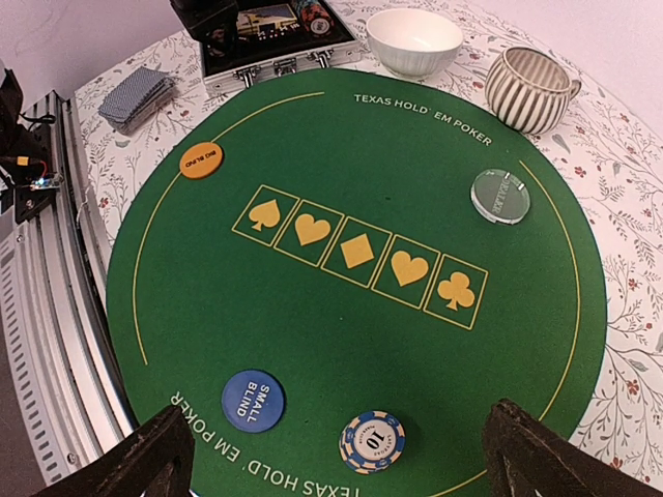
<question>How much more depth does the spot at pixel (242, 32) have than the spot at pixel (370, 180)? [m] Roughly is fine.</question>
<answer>Approximately 0.11 m.</answer>
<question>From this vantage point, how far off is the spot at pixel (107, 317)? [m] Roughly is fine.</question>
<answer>Approximately 0.28 m.</answer>
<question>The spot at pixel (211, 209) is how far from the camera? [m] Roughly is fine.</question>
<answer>Approximately 0.32 m.</answer>
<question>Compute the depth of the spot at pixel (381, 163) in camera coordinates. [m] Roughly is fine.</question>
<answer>Approximately 0.34 m.</answer>
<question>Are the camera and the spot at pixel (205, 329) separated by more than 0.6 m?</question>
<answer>No.</answer>
